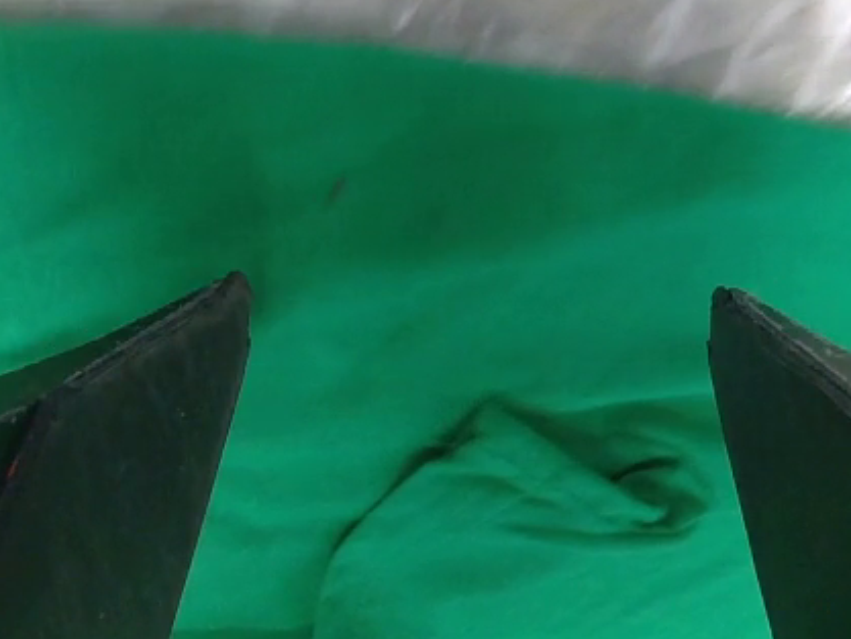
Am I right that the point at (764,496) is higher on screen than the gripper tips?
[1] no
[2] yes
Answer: 1
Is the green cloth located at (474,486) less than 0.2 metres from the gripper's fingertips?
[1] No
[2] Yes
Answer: 2
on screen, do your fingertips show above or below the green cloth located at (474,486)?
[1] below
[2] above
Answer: 2
